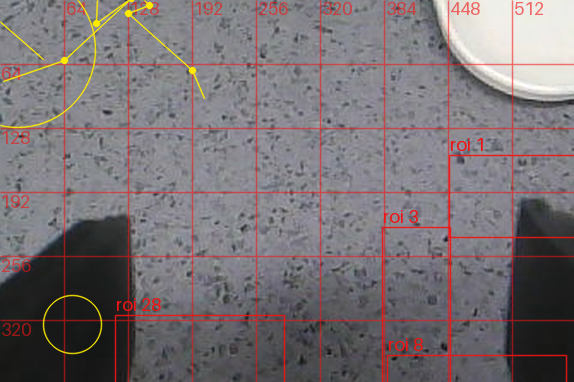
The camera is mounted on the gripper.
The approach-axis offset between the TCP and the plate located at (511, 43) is 18 centimeters.
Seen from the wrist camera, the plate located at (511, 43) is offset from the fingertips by 7 centimeters right.
